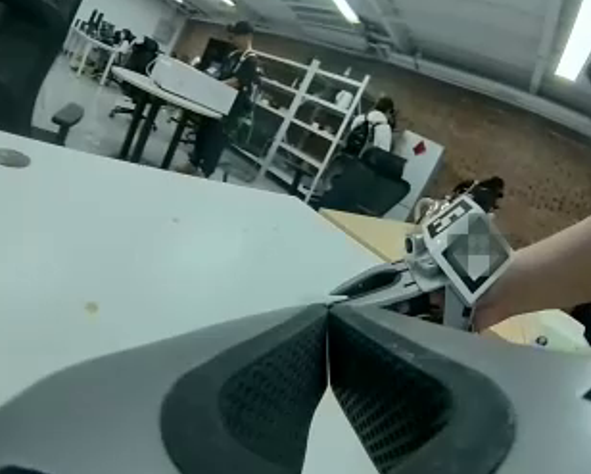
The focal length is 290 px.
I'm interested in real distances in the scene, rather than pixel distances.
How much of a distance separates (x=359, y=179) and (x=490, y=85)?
264.2cm

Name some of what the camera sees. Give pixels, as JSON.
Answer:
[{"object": "table", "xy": [47, 256]}]

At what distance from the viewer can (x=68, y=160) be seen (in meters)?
0.392

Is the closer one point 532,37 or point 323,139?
point 532,37

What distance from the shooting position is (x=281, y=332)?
92 mm

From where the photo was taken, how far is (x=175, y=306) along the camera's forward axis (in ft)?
0.941

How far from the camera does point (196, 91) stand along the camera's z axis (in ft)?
6.733

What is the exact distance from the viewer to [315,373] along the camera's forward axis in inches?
4.32

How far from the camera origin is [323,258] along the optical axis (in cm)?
56.5

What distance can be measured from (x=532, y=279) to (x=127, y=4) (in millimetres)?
6655

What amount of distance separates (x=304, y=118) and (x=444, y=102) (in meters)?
2.044

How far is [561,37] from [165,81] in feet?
11.487

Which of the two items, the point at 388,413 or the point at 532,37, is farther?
the point at 532,37

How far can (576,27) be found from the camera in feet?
3.635

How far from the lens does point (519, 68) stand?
243.3cm

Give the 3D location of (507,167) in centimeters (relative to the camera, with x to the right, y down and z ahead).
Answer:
(258.9, -73.8, 294.1)

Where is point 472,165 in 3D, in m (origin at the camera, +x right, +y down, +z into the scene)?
(2.219, -0.811, 3.155)

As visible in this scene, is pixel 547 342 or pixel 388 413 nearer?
pixel 388 413
